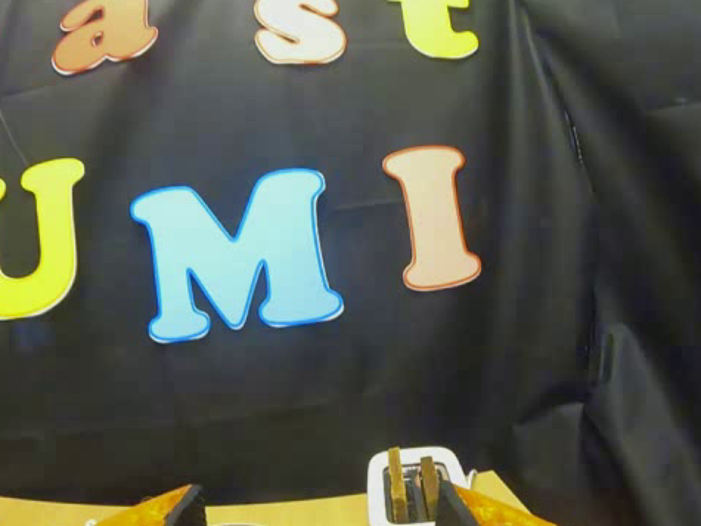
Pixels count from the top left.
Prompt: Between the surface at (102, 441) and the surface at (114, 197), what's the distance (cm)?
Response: Around 51.1 cm.

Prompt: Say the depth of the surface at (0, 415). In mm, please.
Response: Around 687 mm.

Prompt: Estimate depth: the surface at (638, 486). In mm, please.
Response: Around 661 mm.

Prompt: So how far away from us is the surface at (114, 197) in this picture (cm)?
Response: Around 76.5 cm.

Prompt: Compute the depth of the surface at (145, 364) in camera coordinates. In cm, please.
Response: Around 75.7 cm.

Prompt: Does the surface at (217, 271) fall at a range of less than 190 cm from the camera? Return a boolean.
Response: True

